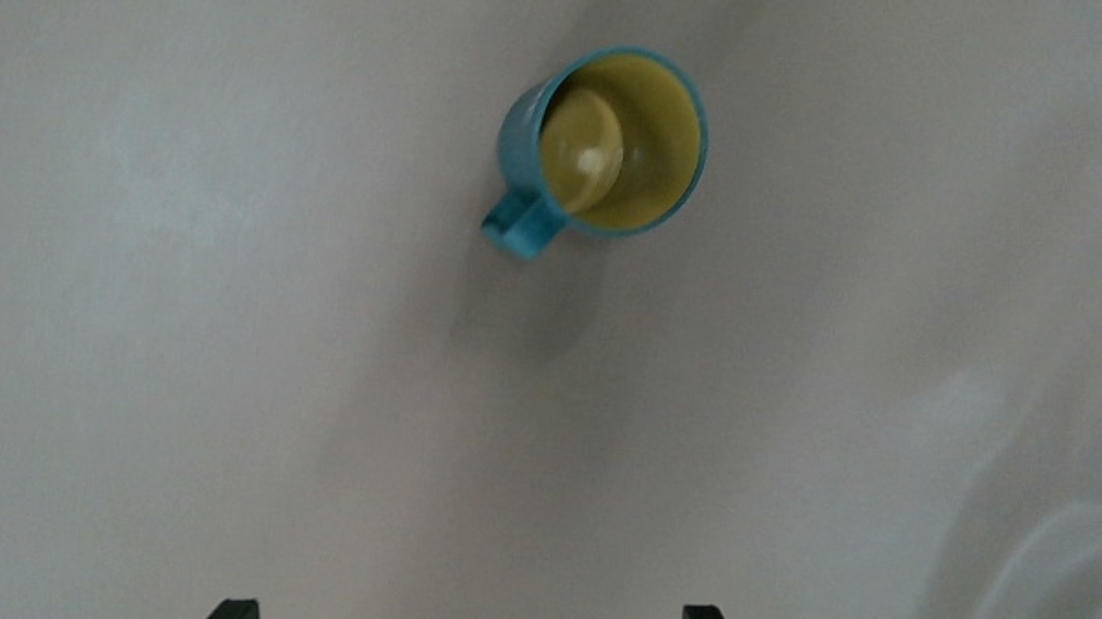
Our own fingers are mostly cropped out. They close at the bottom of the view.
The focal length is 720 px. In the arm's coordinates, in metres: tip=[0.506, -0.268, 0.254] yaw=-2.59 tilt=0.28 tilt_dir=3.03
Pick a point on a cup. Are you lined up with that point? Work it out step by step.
Cup: pixel (605, 146)
Going straight down, the gripper lands at: (398, 343)
Offset right in the image ≈ 0.119 m
Offset up in the image ≈ 0.107 m
Image right, in the arm's axes = (cos(yaw), sin(yaw)) = (cos(-2.59), sin(-2.59)) = (-0.852, -0.524)
Image up, in the arm's axes = (-sin(yaw), cos(yaw)) = (0.524, -0.852)
Move = offset right * image right + offset up * image up = 0.119 * (-0.852, -0.524) + 0.107 * (0.524, -0.852) = (-0.045, -0.154) m
Goal = tip + move = (0.506, -0.268) + (-0.045, -0.154) = (0.461, -0.422) m
Distance to move = sqrt((-0.045)^2 + (-0.154)^2) = 0.160 m
Lined up (within 0.02 m)? 0.160 >= 0.02, so no
